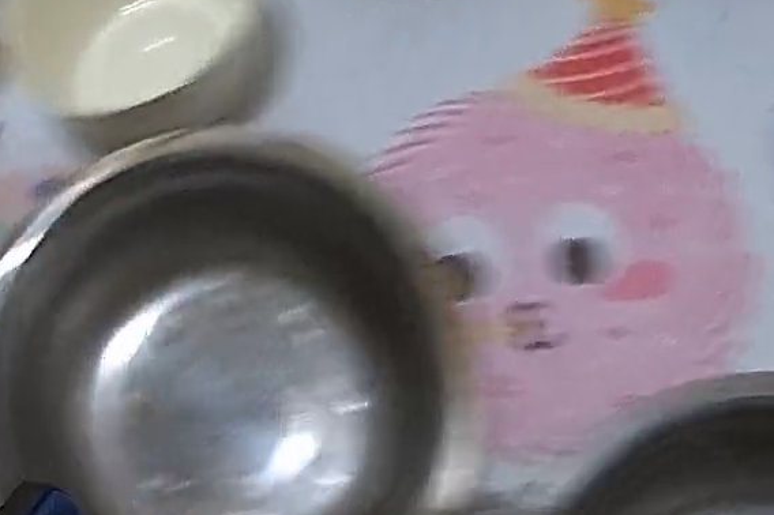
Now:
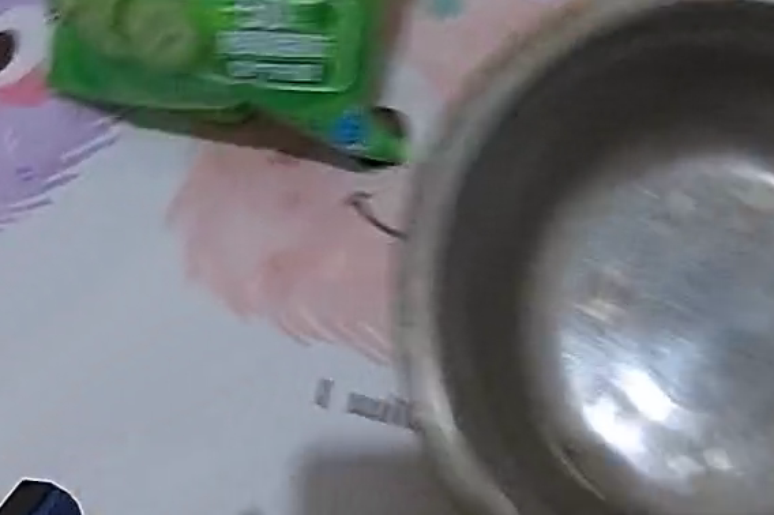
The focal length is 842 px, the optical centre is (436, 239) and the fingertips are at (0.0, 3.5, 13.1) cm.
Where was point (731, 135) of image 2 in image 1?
[184, 263]
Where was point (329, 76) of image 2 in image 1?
out of view
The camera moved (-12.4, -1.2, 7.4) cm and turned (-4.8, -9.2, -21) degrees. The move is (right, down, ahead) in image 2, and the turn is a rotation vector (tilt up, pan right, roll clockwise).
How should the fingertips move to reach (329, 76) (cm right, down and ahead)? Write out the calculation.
Same point in image 1: out of view, so can't triangulate
Depth ≈ 22.1 cm
Right of the camera ≈ -2.9 cm
Down from the camera ≈ -4.4 cm
From the fingertips = (right, down, depth) - fingertips = (-2.9, -4.4, 22.1) - (0.0, 3.5, 13.1) = (-2.9, -7.9, 9.0) cm
Between the fingers? no
